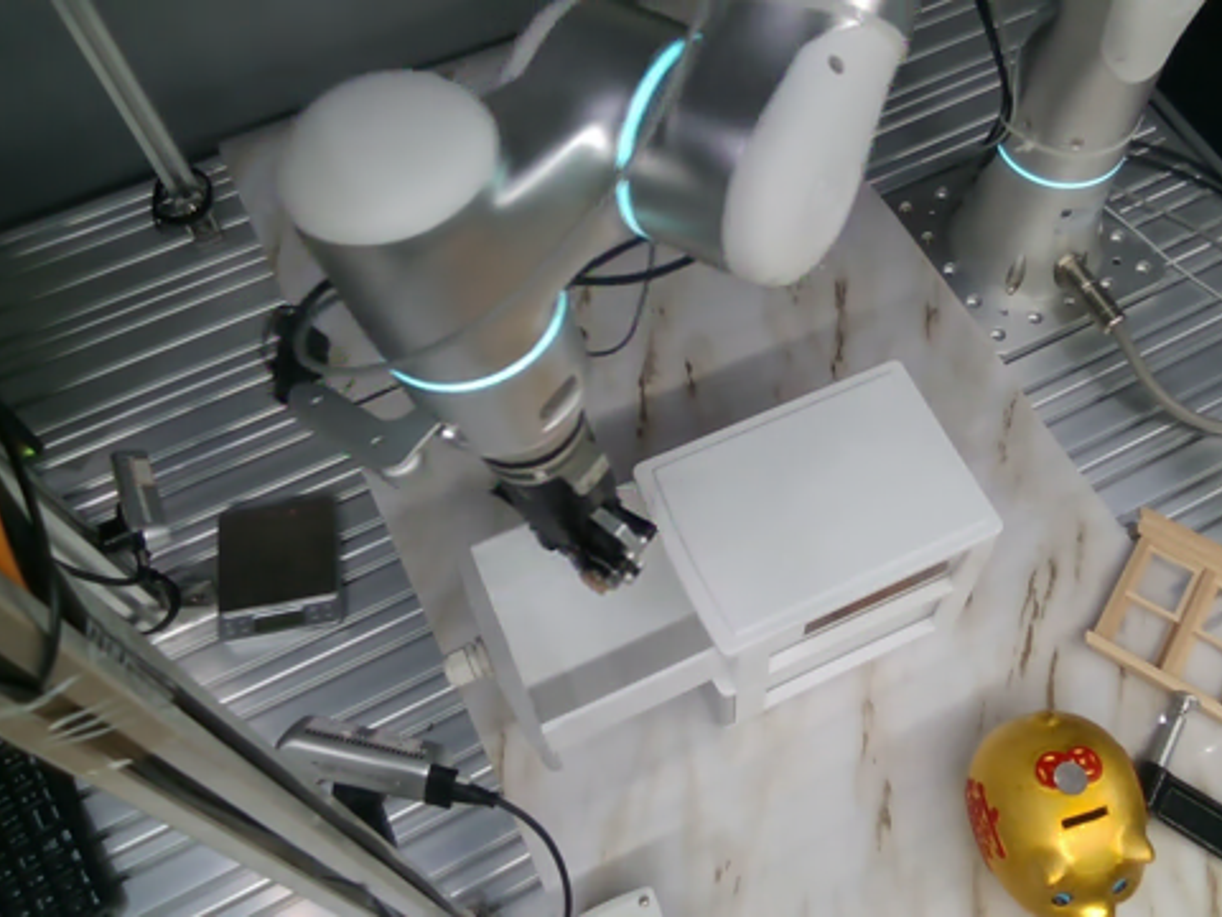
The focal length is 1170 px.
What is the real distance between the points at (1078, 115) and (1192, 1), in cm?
12.6
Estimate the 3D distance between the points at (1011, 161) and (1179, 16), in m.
0.204
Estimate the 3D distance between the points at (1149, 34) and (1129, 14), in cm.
3.8
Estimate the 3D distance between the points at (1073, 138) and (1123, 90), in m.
0.063
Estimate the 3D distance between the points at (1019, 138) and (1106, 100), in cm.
9.4
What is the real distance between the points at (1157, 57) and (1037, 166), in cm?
14.4
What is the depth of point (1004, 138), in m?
1.081
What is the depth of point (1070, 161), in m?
1.050
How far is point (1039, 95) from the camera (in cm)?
100.8
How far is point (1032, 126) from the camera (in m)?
1.036
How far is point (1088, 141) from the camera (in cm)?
102.7
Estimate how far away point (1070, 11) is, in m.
0.931
